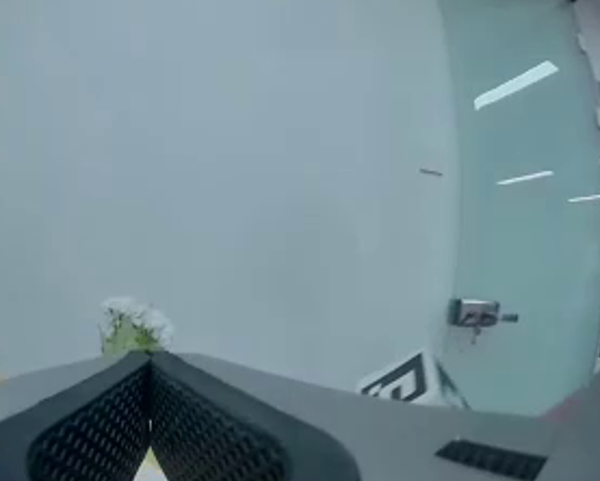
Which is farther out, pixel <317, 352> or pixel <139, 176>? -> pixel <317, 352>
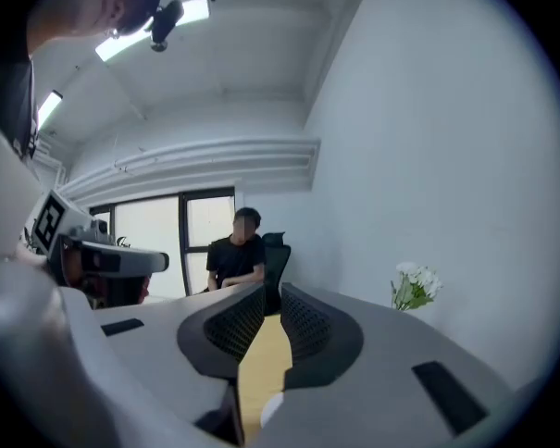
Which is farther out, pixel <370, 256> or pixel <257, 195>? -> pixel <257, 195>
